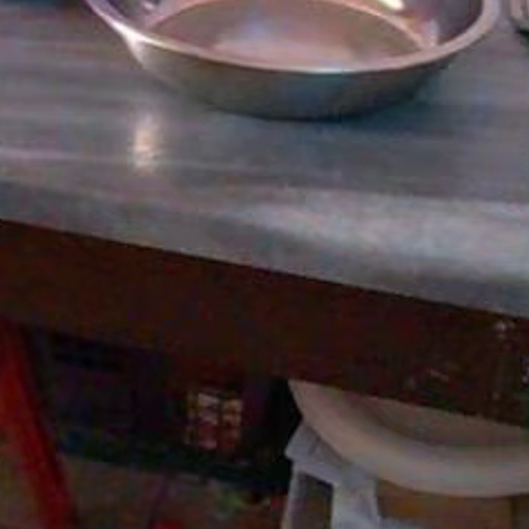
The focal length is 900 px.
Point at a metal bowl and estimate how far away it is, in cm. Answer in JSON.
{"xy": [266, 16], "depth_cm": 34.4}
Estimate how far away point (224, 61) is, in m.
0.262
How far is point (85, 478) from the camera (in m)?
0.951
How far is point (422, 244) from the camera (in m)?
0.239
